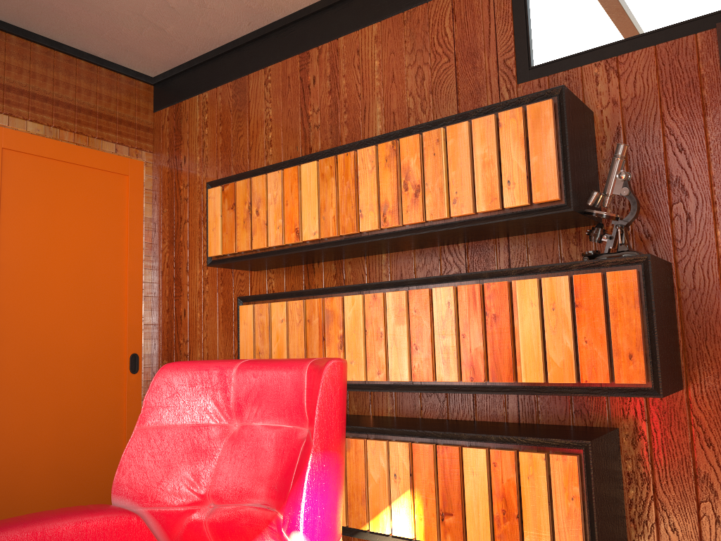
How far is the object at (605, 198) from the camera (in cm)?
189.0
